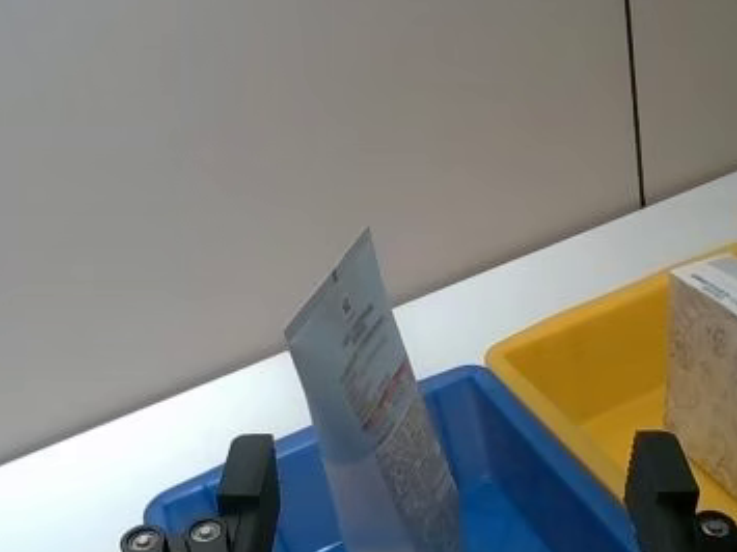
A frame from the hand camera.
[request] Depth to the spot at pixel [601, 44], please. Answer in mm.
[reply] 624 mm
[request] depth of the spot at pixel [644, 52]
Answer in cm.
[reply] 64.0 cm
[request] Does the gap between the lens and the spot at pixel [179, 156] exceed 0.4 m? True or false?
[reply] true
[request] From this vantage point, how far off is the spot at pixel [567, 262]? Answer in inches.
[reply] 24.9 in
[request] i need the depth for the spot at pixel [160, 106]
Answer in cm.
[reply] 52.3 cm
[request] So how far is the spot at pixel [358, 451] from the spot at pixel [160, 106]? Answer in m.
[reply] 0.297 m
